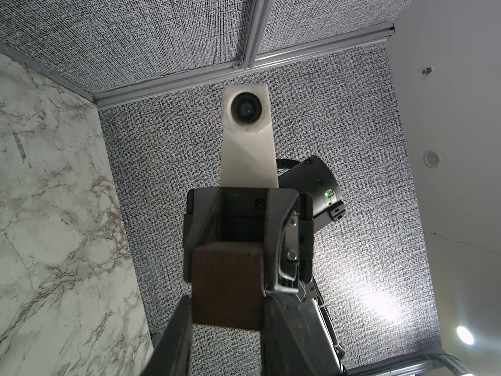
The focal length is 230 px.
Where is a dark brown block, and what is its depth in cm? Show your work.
Location: (228, 264)
Edge pixels: (192, 284), (262, 286)
Apparent size = √((262 − 192)² + (286 − 284)²) = 70 px
Actual size ≈ 2.9 cm
Distance from the camera = focal length × actual size / apparent size = 230 × 2.9 / 70 = 9.5 cm
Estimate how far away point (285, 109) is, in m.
0.72
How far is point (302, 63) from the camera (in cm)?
71.5
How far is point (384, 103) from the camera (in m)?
0.73
